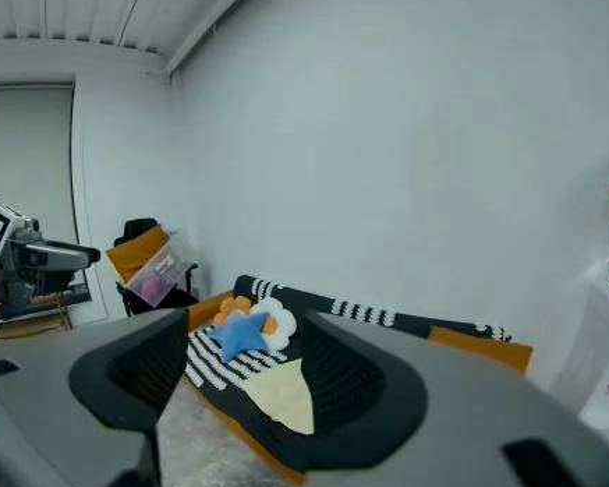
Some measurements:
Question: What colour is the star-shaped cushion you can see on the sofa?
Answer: The star-shaped cushion is blue.

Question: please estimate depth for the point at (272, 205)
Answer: Approx. 1299 mm.

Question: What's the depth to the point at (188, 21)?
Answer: Approx. 1080 mm.

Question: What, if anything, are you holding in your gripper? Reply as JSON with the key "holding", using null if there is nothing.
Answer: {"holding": null}

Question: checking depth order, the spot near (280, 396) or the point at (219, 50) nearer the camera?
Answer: The spot near (280, 396).

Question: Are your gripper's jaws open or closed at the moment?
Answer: My gripper's jaws are open.

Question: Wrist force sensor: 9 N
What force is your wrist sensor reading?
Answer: 9 N

